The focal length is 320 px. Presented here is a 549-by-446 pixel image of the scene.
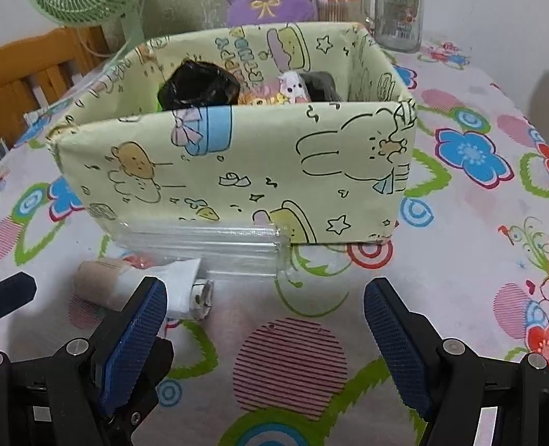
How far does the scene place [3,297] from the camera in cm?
12.2

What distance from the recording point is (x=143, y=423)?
0.13 m

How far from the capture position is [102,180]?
0.16 metres

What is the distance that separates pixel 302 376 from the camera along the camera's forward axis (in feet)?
0.48

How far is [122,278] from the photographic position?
17.5cm

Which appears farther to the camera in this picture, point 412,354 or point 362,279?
point 362,279

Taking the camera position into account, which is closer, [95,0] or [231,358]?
[231,358]

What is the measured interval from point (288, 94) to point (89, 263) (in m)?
0.17

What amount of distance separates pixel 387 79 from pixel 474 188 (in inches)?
5.21

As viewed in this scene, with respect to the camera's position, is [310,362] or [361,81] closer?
[310,362]

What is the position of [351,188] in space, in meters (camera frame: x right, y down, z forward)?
(0.038, -0.017, 0.154)

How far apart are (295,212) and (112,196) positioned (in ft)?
0.34

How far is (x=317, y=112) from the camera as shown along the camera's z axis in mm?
123

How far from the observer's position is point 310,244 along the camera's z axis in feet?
0.65

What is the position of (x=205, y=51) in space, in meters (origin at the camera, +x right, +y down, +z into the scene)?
(-0.059, -0.145, 0.236)

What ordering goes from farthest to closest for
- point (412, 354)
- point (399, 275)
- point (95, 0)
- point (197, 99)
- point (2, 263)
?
point (95, 0) > point (2, 263) > point (399, 275) > point (197, 99) > point (412, 354)

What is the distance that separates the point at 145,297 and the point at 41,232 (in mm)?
209

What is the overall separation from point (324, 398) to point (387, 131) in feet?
0.42

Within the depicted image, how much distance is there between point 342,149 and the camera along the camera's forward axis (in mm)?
135

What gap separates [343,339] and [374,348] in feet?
0.06

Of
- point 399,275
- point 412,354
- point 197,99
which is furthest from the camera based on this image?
point 399,275

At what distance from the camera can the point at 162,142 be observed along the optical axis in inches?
5.22

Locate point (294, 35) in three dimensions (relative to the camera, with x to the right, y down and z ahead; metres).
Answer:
(0.017, -0.151, 0.224)
